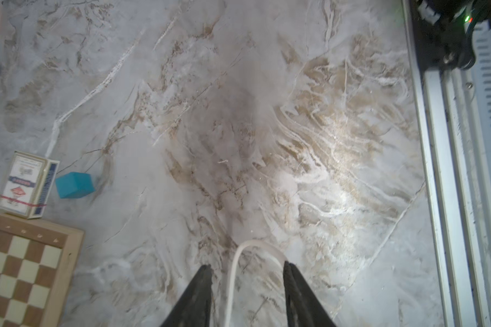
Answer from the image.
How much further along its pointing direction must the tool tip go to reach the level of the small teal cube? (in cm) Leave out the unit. 17.0
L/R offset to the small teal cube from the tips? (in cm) left by 25.6
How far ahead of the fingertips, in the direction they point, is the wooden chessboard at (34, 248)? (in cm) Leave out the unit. 12.4
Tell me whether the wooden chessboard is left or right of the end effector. left
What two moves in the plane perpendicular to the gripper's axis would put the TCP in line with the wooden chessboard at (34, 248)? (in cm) left by 30.4, down by 12.1
